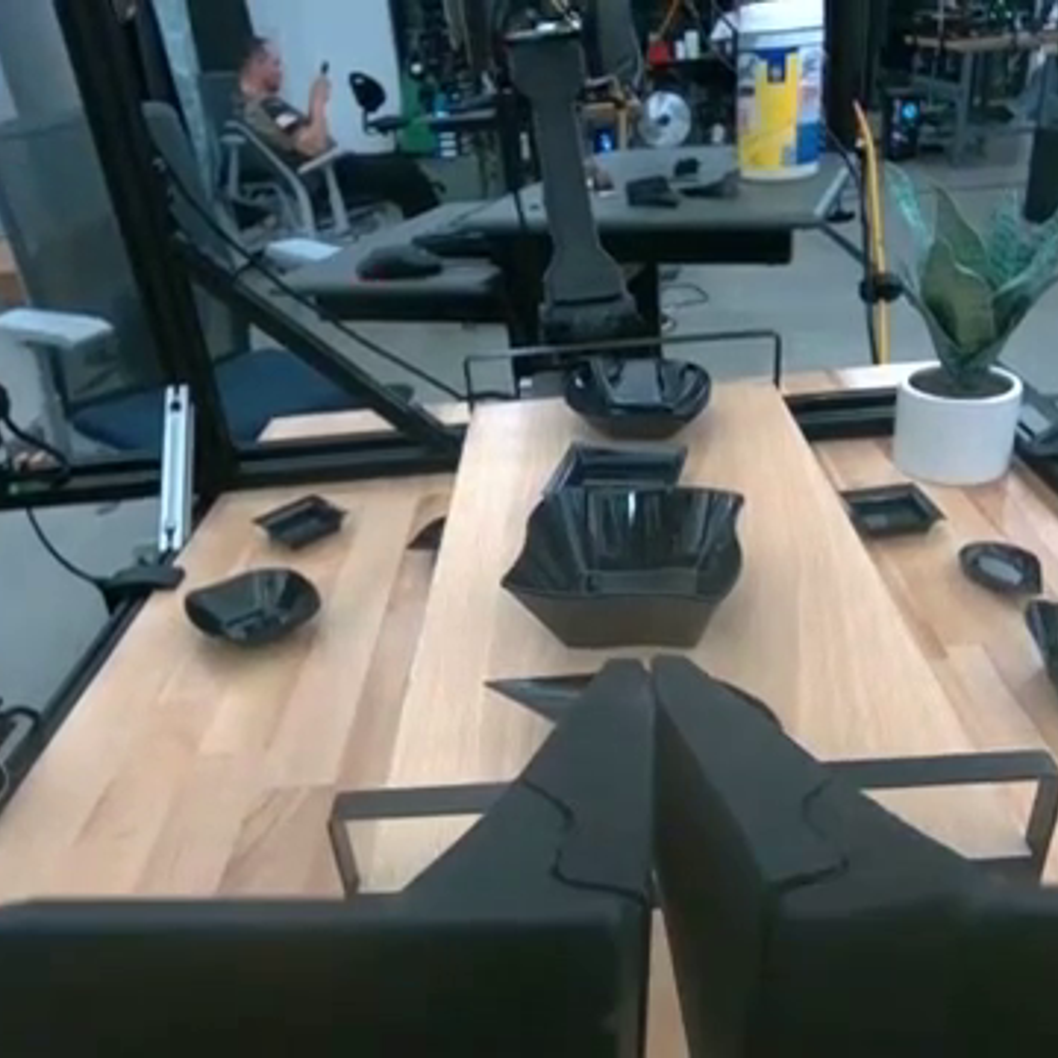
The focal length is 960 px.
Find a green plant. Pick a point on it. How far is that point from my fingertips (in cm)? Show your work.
Where the fingertips would meet: pixel (653, 701), depth: about 10.9 cm
Green plant: pixel (974, 277), depth: about 69.6 cm
Forward = object depth - fingertip depth = 69.6 - 10.9 = 58.7 cm
Right of the fingertips: about 29.3 cm
Down from the fingertips: about -21.0 cm
Total distance = sqrt(forward^2 + right^2 + down^2) = sqrt(58.7^2 + 29.3^2 + (-21.0)^2) = 68.9 cm
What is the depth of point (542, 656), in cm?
37.2
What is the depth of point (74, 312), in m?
1.976
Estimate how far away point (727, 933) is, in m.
0.074
